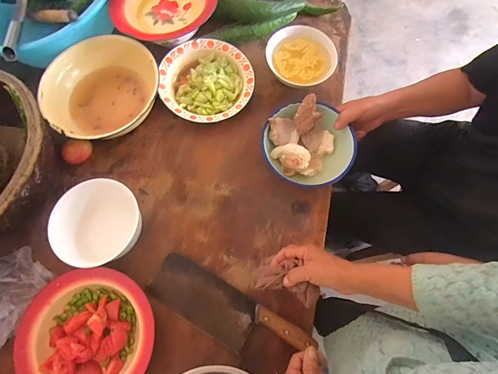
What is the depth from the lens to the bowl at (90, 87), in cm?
63.4
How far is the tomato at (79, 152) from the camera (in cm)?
60.3
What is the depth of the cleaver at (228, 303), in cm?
54.4
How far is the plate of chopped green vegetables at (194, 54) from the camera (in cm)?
66.8
